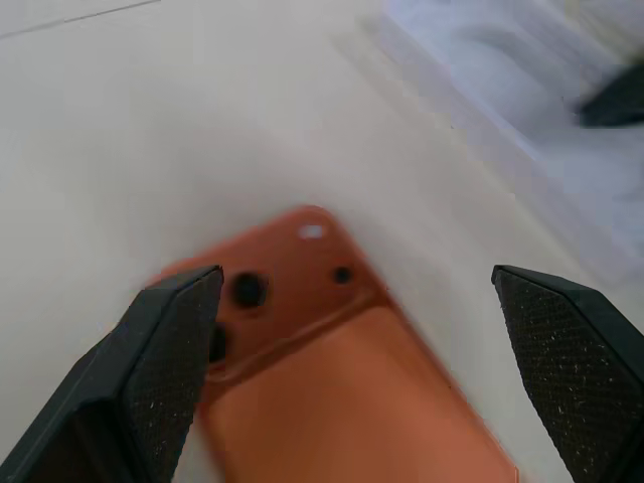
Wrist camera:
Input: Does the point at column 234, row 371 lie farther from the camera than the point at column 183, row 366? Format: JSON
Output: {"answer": true}
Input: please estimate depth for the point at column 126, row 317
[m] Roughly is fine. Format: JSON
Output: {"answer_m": 0.07}
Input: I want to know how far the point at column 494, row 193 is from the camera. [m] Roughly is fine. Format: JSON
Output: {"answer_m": 0.20}
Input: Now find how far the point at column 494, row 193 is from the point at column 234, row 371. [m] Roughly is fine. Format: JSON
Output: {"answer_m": 0.15}
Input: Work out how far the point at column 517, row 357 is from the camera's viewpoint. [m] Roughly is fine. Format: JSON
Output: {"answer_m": 0.09}
